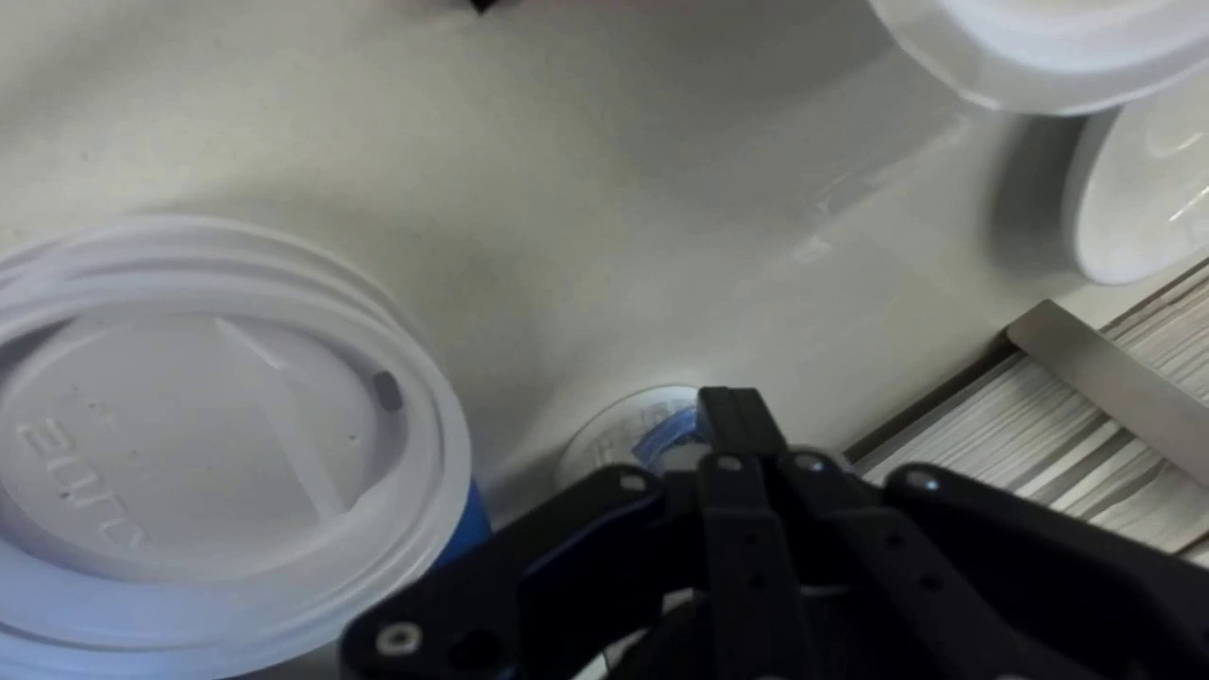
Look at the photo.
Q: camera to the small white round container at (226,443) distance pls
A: Maybe 12.9 cm.
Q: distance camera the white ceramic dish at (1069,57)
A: Maybe 10.3 cm.
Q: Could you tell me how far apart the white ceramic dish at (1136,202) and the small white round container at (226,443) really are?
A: I get 26.6 cm.
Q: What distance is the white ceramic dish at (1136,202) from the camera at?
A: Its depth is about 22.3 cm.
